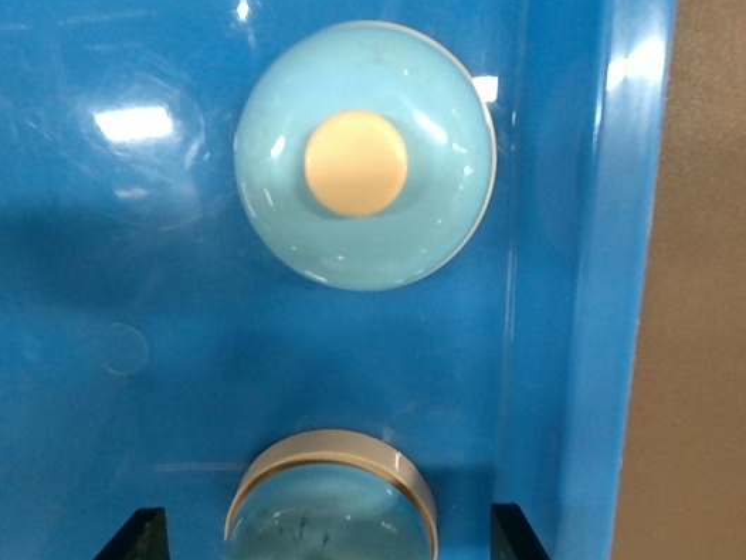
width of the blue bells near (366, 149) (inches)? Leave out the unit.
2.2
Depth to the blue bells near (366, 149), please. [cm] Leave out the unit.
10.4
